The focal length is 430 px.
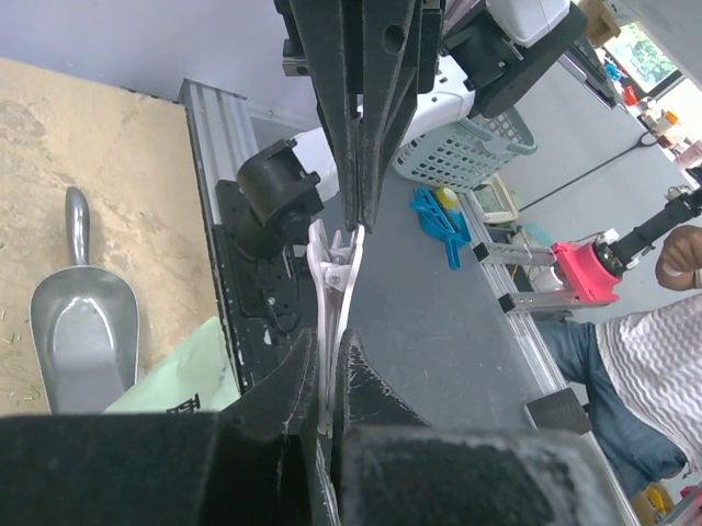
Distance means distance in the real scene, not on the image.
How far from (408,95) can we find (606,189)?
8.064 ft

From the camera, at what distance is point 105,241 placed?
0.442m

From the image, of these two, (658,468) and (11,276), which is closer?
(11,276)

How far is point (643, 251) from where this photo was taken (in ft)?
3.017

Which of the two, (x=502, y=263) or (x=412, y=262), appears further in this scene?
(x=502, y=263)

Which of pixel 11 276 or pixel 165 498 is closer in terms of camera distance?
pixel 165 498

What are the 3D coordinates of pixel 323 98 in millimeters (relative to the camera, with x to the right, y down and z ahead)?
(-13, -68, 171)

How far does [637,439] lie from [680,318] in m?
0.300

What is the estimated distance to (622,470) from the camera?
0.980 metres

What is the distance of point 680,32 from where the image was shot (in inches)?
96.15

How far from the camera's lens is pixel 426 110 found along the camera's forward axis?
42.9cm

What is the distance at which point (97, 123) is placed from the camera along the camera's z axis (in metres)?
0.516

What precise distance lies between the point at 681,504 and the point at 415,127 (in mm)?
756

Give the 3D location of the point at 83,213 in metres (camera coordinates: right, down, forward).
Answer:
(-0.256, -0.050, 0.397)

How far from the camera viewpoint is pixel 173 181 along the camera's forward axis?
534mm

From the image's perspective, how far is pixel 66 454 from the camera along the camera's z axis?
3.1 centimetres

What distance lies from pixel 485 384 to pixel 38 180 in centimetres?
62.3

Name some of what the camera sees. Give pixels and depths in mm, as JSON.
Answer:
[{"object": "scoop", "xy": [82, 330], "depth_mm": 381}, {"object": "clip", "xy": [331, 275], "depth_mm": 167}]
